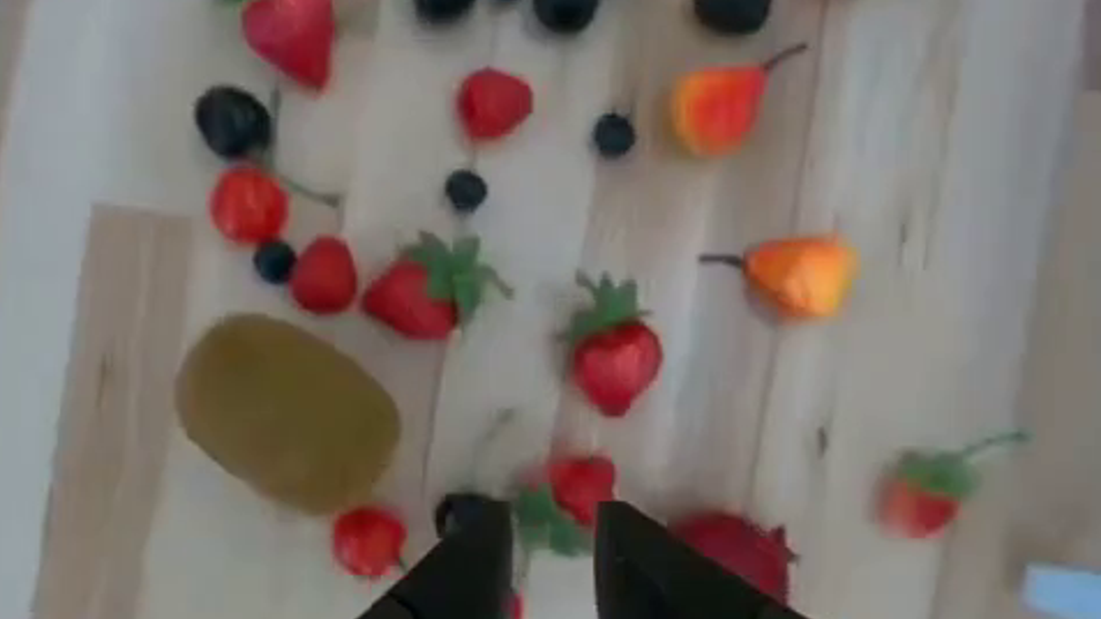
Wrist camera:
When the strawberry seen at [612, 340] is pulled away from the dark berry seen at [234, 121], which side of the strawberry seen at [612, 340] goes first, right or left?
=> Right
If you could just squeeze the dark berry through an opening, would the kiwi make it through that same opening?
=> No
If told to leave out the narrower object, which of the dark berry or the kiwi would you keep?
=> The kiwi
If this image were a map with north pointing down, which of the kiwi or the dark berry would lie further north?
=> The kiwi
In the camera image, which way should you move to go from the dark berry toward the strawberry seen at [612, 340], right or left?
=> Right
